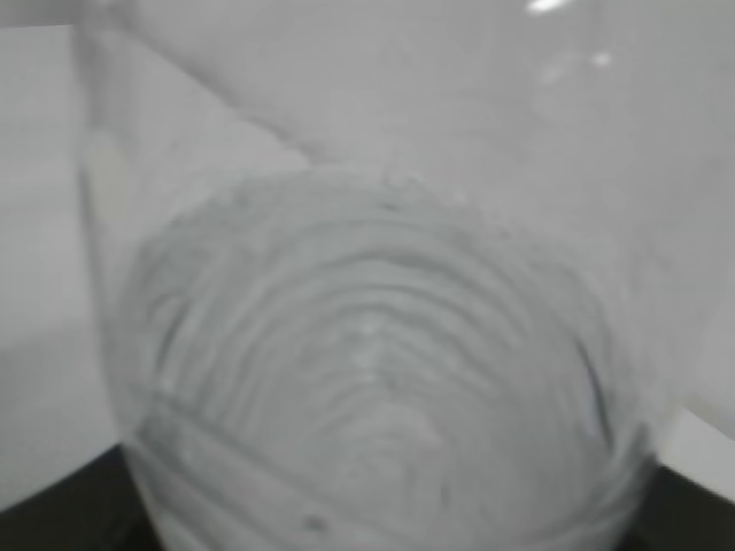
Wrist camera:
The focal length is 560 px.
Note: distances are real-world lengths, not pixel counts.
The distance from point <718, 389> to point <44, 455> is 405 mm.
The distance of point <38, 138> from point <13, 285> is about 191 mm.
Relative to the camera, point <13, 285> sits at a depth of 335 mm.
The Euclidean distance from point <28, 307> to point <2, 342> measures 29 mm.
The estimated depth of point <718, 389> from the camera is 384 mm.
